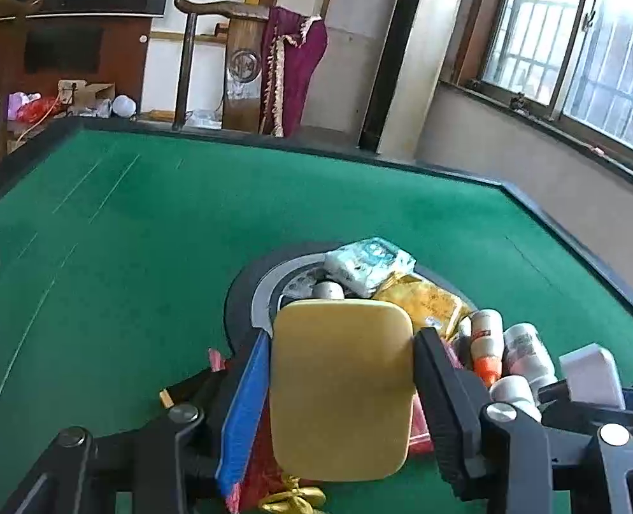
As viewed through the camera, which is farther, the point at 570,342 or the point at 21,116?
the point at 21,116

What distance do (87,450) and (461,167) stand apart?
2008mm

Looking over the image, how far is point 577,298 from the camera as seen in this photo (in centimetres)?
41.8

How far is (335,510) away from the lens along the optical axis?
0.174 meters

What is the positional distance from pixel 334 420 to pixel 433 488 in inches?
5.19

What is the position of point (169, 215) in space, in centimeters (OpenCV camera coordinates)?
(-15.1, -4.1, 38.1)

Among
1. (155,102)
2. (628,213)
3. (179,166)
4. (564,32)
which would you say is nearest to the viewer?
(179,166)

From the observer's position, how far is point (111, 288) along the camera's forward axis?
0.274 meters

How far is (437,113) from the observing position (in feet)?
6.641

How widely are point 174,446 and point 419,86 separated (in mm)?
2047

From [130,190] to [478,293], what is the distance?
1.307 feet

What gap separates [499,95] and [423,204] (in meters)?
1.520

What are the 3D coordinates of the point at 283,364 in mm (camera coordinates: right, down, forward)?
(-10, 32, 114)

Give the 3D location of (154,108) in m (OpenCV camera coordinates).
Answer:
(-0.944, -0.835, 2.001)

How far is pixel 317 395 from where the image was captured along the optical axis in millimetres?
112

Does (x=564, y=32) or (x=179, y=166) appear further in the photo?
(x=564, y=32)

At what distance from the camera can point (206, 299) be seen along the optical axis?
29.2 cm

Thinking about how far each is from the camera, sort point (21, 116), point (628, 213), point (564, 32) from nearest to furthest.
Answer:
point (628, 213) → point (564, 32) → point (21, 116)

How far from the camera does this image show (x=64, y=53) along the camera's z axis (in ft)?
5.326

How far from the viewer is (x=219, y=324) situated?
27.3cm

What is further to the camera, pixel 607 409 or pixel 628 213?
pixel 628 213

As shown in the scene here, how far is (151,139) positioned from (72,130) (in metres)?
0.143

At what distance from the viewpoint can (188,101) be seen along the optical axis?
79.58 inches
